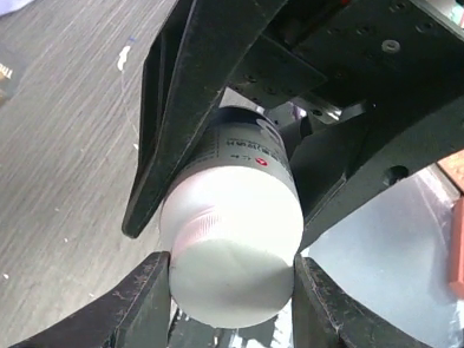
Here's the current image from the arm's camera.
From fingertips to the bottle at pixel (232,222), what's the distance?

21 mm.

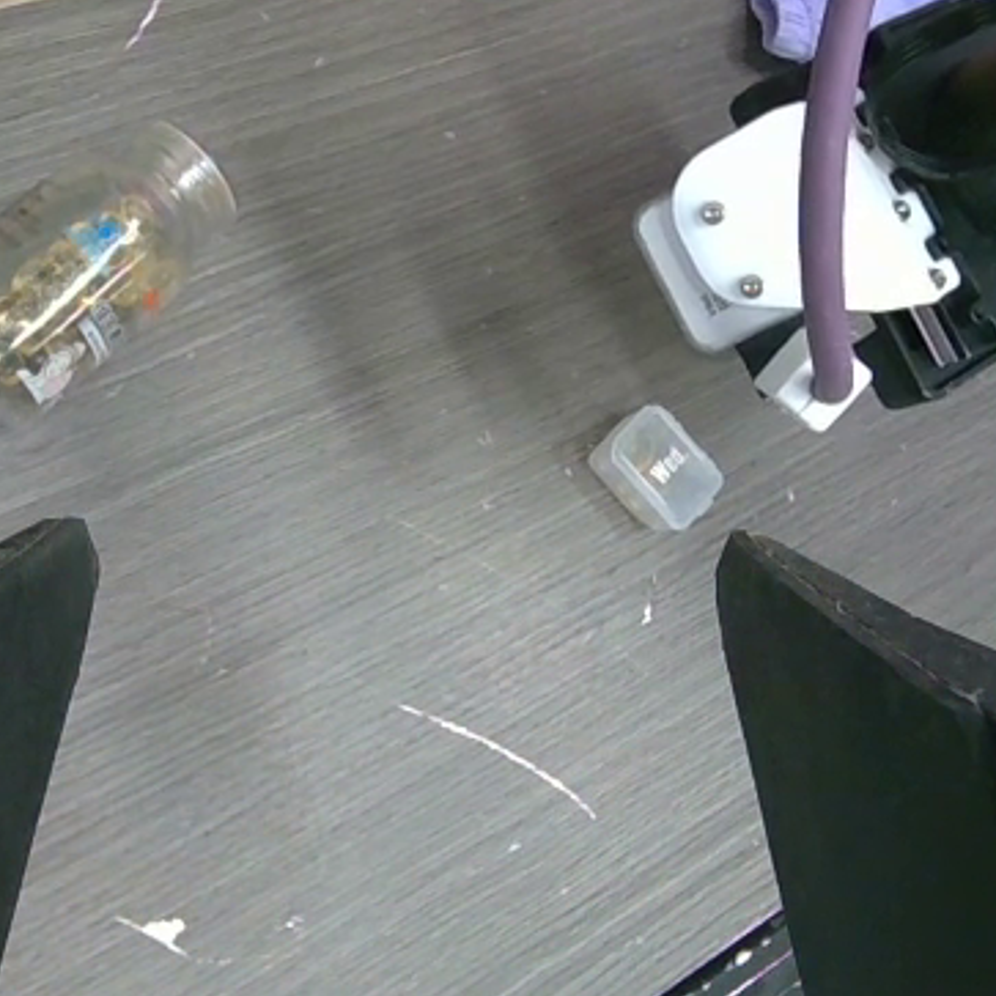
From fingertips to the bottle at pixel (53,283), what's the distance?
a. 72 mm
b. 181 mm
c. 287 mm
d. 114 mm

b

